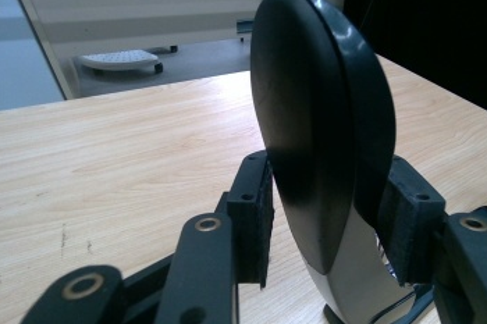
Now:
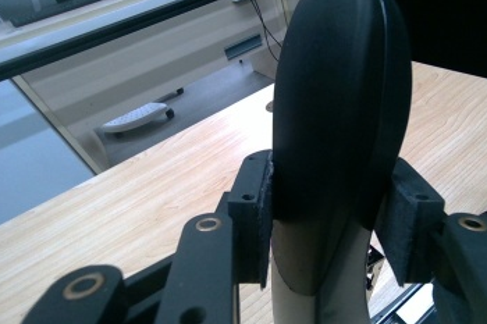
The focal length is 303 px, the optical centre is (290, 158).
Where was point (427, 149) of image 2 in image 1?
[437, 152]
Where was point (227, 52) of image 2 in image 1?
[239, 25]
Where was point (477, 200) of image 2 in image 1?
[476, 199]
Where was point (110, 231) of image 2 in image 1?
[133, 145]
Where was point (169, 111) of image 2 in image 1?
[158, 65]
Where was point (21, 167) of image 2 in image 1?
out of view
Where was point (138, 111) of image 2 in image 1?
[126, 55]
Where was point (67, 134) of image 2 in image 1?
[50, 51]
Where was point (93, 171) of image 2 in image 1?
[65, 97]
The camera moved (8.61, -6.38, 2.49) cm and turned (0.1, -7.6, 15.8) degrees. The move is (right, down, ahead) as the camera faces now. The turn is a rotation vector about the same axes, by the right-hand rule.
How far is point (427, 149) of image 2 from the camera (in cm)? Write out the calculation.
Match in image 1: (437, 152)
Lens distortion: small
Corrected for the turn = (437, 152) rotated by (-0.1, 7.6, -15.8) degrees = (482, 103)
Parallax in x = 482 − 427 = 55 px
Pixels from centre = 482 − 290 = 192 px
Depth = (focal length × move right − pixels from centre × move ahead) / parallax = (303 × 8.61 − 192 × 2.49) / 55 = (2608.83 − 478.08) / 55 = 2130.75 / 55 = 38.7 cm
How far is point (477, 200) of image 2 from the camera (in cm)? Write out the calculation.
Match in image 1: (476, 199)
Lens distortion: small
Corrected for the turn = (476, 199) rotated by (-0.1, 7.6, -15.8) degrees = (541, 140)
Parallax in x = 541 − 477 = 64 px
Pixels from centre = 541 − 290 = 251 px
Depth = (focal length × move right − pixels from centre × move ahead) / parallax = (303 × 8.61 − 251 × 2.49) / 64 = (2608.83 − 624.99) / 64 = 1983.84 / 64 = 31.0 cm
